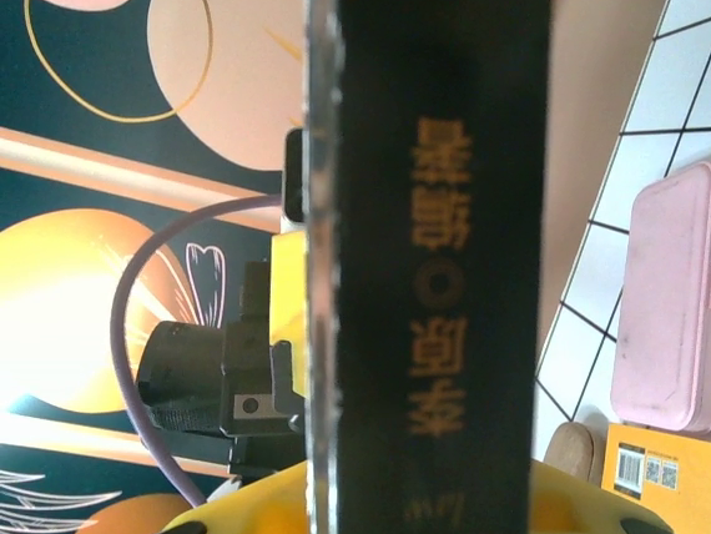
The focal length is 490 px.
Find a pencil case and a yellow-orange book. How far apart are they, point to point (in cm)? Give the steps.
Pencil case: pixel (674, 307), depth ≈ 36.6 cm
Yellow-orange book: pixel (681, 488), depth ≈ 33.5 cm
Offset in the image plane ≈ 12.4 cm
Depth offset = 36.6 - 33.5 = 3.1 cm
Straight-line distance = sqrt(offset in the image plane^2 + depth offset^2) = sqrt(12.4^2 + 3.1^2) = 12.8 cm
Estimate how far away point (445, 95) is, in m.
0.04
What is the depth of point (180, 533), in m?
0.06
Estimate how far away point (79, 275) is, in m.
0.59
